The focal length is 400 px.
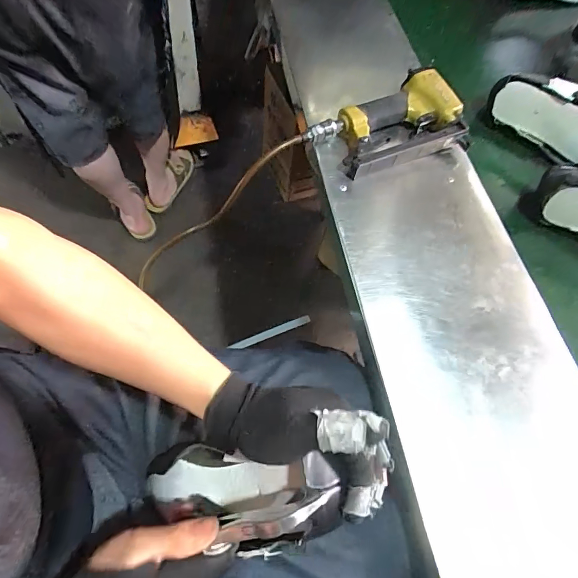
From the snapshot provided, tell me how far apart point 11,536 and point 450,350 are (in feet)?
1.364

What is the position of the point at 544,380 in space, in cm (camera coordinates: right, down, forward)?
(27.7, 9.9, 42.8)

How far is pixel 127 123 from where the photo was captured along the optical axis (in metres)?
1.034

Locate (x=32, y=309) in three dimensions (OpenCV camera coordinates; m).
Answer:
(-0.192, 0.015, 0.296)

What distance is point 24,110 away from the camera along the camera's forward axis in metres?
0.805

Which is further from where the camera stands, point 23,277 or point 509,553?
point 509,553

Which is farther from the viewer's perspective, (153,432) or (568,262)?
(568,262)

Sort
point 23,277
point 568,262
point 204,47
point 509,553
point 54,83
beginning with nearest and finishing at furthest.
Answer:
1. point 23,277
2. point 509,553
3. point 568,262
4. point 54,83
5. point 204,47

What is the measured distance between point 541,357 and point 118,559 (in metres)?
0.446

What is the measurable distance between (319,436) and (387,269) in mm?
260

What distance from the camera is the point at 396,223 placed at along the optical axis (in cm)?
50.2

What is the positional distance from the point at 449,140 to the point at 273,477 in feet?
1.607

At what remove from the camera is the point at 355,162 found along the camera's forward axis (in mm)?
520

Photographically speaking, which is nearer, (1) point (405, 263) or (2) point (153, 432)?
(2) point (153, 432)

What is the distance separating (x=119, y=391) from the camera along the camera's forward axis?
422 millimetres

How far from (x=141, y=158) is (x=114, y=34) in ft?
1.490

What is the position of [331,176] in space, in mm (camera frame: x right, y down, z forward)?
(59, -157, 553)

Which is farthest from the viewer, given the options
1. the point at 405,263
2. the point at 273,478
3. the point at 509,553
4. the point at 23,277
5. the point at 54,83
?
the point at 54,83

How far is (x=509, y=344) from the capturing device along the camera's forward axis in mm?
441

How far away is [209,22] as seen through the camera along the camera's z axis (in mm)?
1170

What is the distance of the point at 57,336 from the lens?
12.00 inches

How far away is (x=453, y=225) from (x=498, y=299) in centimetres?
11.2

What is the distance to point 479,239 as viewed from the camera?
20.02 inches
